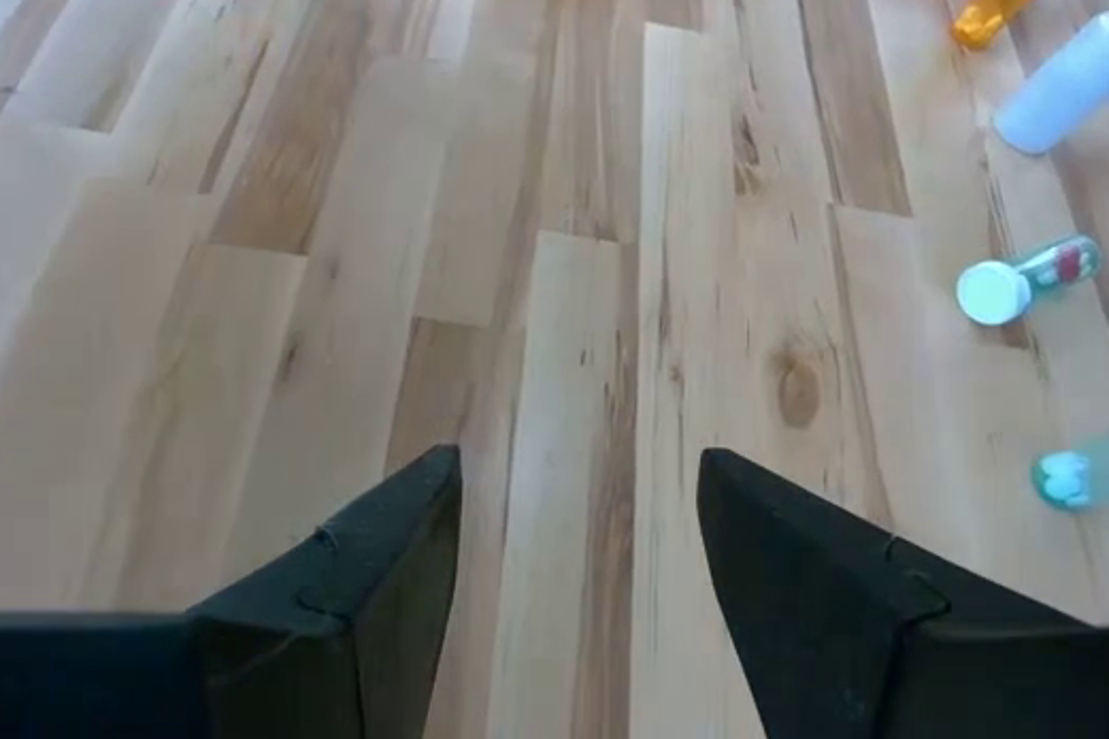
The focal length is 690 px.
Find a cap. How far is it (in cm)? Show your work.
Location: (990, 284)
Edge pixels: (967, 268), (1016, 317)
Size in pixels = √((1016 - 967)² + (317 - 268)²) = 69 px
Actual size ≈ 2.8 cm
Depth = focal length · actual size / size in pixels = 690 · 2.8 / 69 = 28.0 cm
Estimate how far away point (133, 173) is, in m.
0.276
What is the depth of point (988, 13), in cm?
37.8
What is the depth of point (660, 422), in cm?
26.2
